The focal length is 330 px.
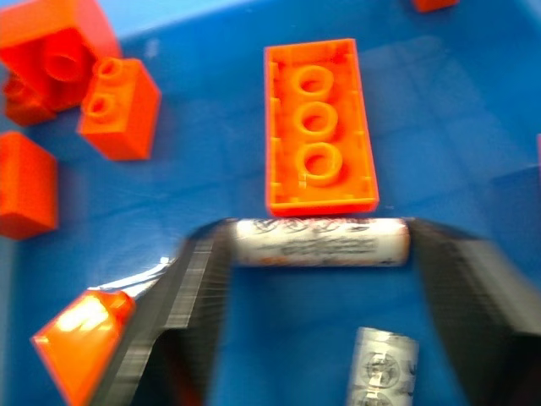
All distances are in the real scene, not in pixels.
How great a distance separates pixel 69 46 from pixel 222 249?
104mm

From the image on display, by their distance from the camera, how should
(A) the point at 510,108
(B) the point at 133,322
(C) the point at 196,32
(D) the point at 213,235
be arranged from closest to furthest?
(B) the point at 133,322 < (D) the point at 213,235 < (A) the point at 510,108 < (C) the point at 196,32

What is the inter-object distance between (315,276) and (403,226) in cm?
3.0

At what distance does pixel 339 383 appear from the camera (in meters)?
0.09

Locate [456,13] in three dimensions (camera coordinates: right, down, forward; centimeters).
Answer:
(7.9, -7.9, 13.7)

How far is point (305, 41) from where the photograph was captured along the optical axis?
0.14 metres

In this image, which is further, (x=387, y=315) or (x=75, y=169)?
(x=75, y=169)

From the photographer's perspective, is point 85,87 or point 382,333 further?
point 85,87

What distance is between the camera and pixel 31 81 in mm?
129

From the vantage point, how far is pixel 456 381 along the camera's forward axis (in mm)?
72

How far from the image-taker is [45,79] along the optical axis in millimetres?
135

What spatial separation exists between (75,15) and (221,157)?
74 millimetres

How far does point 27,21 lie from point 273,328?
0.450 feet

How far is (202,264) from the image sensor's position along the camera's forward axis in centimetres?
7.5

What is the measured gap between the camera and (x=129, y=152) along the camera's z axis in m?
0.13

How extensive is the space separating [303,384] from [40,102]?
144 mm

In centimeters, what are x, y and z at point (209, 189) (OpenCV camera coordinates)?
(-2.1, -0.5, 12.2)

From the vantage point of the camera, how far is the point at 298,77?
0.390 ft

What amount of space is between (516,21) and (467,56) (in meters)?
0.03

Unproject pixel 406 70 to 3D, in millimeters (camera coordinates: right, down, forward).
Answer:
(55, -52, 129)

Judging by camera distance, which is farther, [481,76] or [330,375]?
[481,76]

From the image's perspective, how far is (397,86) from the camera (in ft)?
0.42

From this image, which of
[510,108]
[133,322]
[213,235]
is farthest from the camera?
[510,108]
